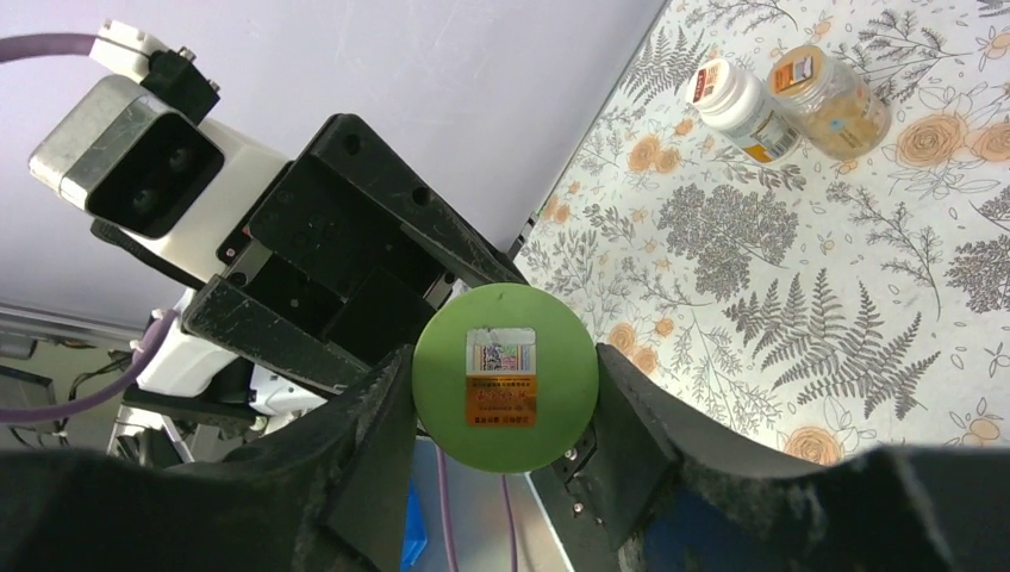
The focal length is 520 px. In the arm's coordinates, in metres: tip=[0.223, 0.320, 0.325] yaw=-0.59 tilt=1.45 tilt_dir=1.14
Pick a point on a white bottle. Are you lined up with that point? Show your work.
White bottle: pixel (741, 112)
Going straight down, the gripper lands at: (925, 467)
Offset right in the image: about -0.010 m
Offset up in the image: about 0.259 m
Image right, in the arm's axes = (cos(yaw), sin(yaw)) = (cos(-0.59), sin(-0.59)) = (0.831, -0.556)
Image up, in the arm's axes = (-sin(yaw), cos(yaw)) = (0.556, 0.831)
Move = offset right * image right + offset up * image up = -0.010 * (0.831, -0.556) + 0.259 * (0.556, 0.831) = (0.136, 0.221) m
Target = tip + move = (0.223, 0.320) + (0.136, 0.221) = (0.359, 0.541) m
Length of the move = sqrt(0.136^2 + 0.221^2) = 0.259 m
Lined up (within 0.02 m)? 0.259 >= 0.02, so no
